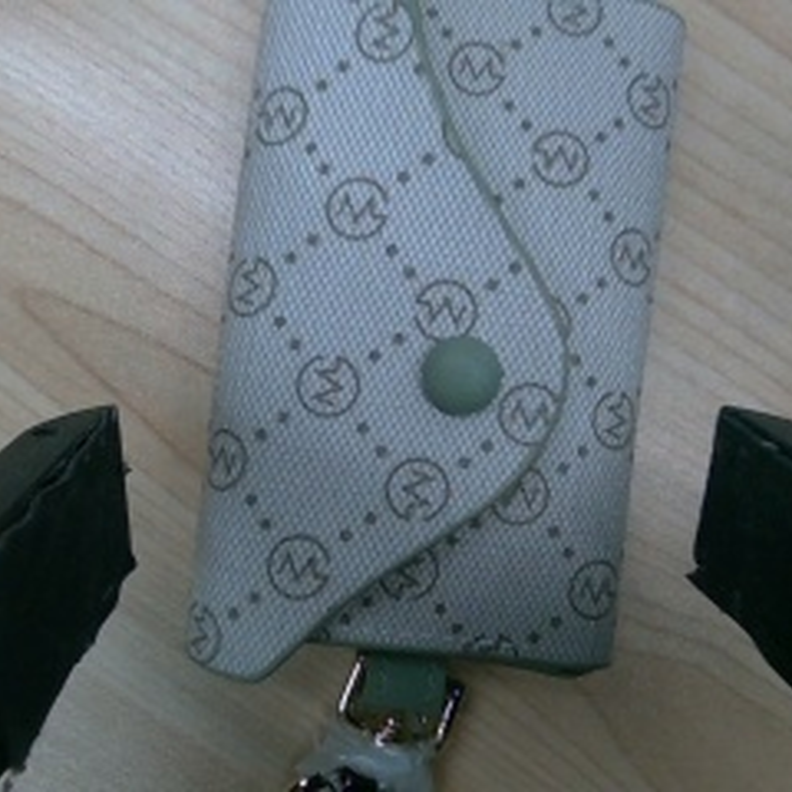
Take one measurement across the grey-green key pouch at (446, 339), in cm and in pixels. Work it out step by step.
Actual size ≈ 6.0 cm
Edges: (222, 313), (641, 362)
Size in the image = √((641 − 222)² + (362 − 313)²) = 422 px
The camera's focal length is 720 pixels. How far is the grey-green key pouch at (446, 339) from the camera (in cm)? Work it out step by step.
Depth = focal length × actual size ÷ size in the image = 720 × 6.0 ÷ 422 = 10.2 cm
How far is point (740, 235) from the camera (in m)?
0.12
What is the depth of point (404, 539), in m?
0.10
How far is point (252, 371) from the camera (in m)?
0.10
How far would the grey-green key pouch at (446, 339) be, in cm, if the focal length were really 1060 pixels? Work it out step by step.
Depth = focal length × actual size ÷ size in the image = 1060 × 6.0 ÷ 422 = 15.1 cm
